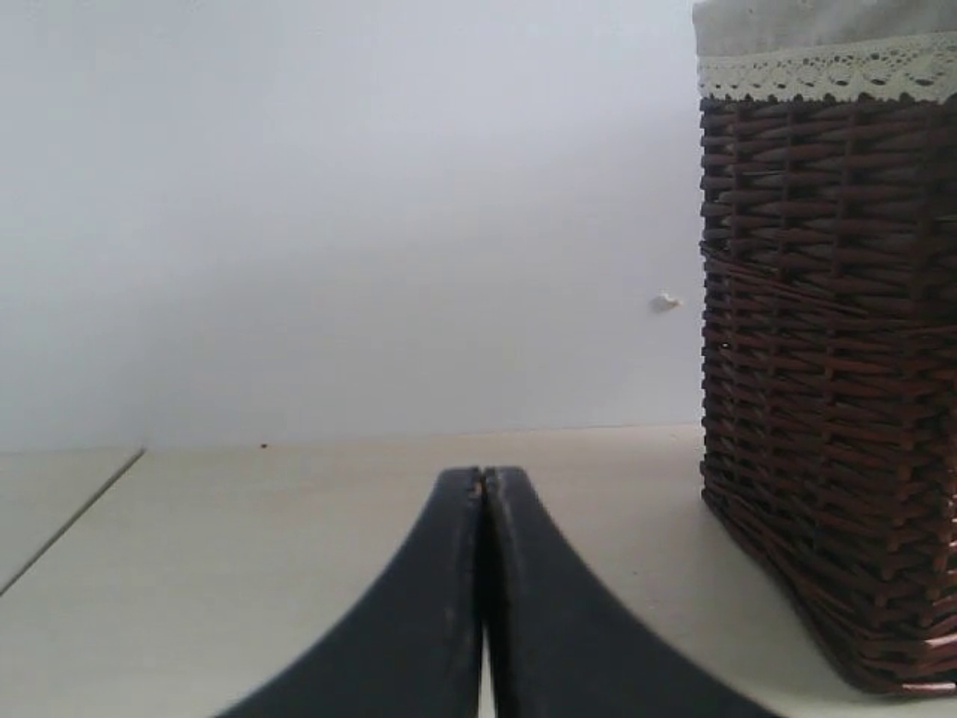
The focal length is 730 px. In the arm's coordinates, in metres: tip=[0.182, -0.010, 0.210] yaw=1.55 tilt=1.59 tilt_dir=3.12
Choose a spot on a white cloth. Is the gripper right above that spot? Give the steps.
White cloth: pixel (782, 51)
Spot straight below the gripper: below the image
Offset right in the image ≈ 0.160 m
Offset up in the image ≈ 0.305 m
Image right, in the arm's axes = (cos(yaw), sin(yaw)) = (cos(1.55), sin(1.55)) = (0.021, 1.000)
Image up, in the arm's axes = (-sin(yaw), cos(yaw)) = (-1.000, 0.021)
Move = offset right × image right + offset up × image up = 0.160 × (0.021, 1.000) + 0.305 × (-1.000, 0.021) = (-0.302, 0.166) m
Target = tip + move = (0.182, -0.010) + (-0.302, 0.166) = (-0.120, 0.156) m
Distance to move = √((-0.302)² + 0.166²) = 0.345 m
Lined up (within 0.02 m)? 0.345 ≥ 0.02, so no
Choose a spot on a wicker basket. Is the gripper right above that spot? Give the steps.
Wicker basket: pixel (829, 246)
Spot straight below the gripper: below the image
Offset right in the image ≈ 0.173 m
Offset up in the image ≈ 0.259 m
Image right, in the arm's axes = (cos(yaw), sin(yaw)) = (cos(1.55), sin(1.55)) = (0.021, 1.000)
Image up, in the arm's axes = (-sin(yaw), cos(yaw)) = (-1.000, 0.021)
Move = offset right × image right + offset up × image up = 0.173 × (0.021, 1.000) + 0.259 × (-1.000, 0.021) = (-0.255, 0.178) m
Target = tip + move = (0.182, -0.010) + (-0.255, 0.178) = (-0.073, 0.168) m
Distance to move = √((-0.255)² + 0.178²) = 0.311 m
Lined up (within 0.02 m)? 0.311 ≥ 0.02, so no
